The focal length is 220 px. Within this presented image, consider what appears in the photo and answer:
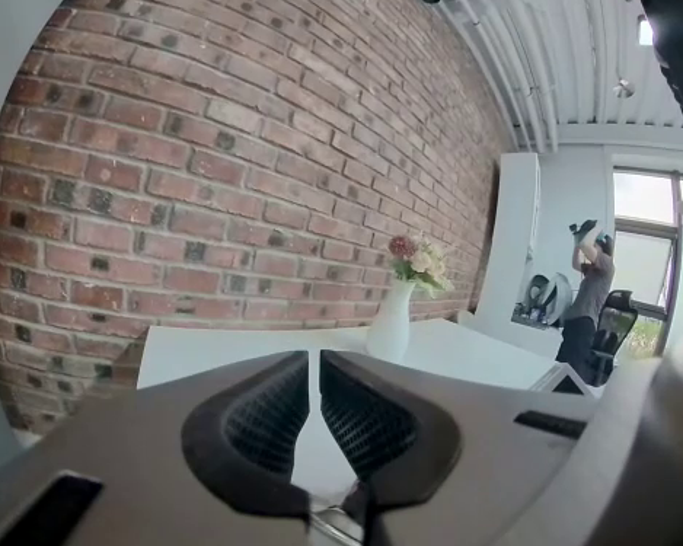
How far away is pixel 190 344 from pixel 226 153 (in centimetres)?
39.8

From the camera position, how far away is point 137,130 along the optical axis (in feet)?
0.818

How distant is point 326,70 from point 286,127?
23.3 centimetres

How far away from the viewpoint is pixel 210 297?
43.3 cm

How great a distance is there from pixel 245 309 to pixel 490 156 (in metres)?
1.895

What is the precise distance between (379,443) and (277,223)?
0.486 m

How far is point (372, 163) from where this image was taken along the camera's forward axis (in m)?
0.639

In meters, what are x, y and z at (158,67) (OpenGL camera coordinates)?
(-0.348, 0.392, -0.224)

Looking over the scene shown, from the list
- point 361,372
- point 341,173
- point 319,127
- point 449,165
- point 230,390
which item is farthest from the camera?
point 449,165

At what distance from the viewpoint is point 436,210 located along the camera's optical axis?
0.959 meters

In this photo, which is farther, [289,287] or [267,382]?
[289,287]

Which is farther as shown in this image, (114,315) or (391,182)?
(391,182)

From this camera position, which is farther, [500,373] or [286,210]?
[500,373]

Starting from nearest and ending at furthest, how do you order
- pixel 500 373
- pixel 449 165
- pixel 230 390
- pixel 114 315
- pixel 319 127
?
pixel 230 390, pixel 114 315, pixel 319 127, pixel 500 373, pixel 449 165

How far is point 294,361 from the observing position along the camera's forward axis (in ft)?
0.319

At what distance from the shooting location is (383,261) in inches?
30.94

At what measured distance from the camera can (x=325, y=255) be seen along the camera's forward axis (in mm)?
609

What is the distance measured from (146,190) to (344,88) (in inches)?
22.85

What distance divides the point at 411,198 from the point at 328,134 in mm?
433

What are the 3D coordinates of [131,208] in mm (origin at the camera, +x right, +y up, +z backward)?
(-385, 108, -288)

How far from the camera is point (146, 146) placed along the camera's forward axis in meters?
0.270

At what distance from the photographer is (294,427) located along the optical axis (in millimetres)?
93

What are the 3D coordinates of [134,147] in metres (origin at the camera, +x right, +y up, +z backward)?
(-0.376, 0.221, -0.257)
